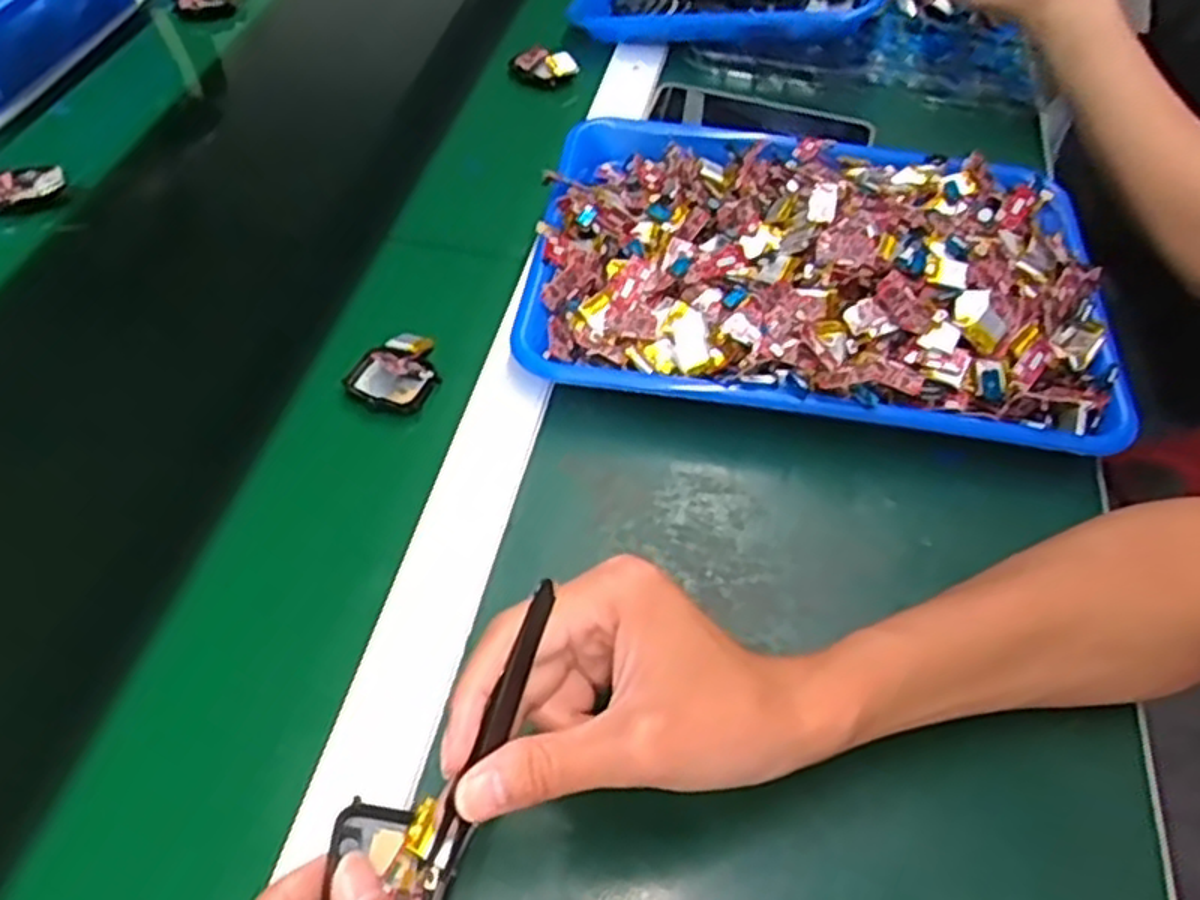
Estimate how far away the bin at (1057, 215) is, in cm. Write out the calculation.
Endpoints: (513, 329), (1138, 416)
Real size ≈ 37.5 cm
Size in the image = sqrt((1138 - 513)^2 + (416 - 329)^2) = 631 px
Focal length ≈ 920 px
Depth = focal length * real size / size in the image = 920 * 37.5 / 631 = 54.7 cm
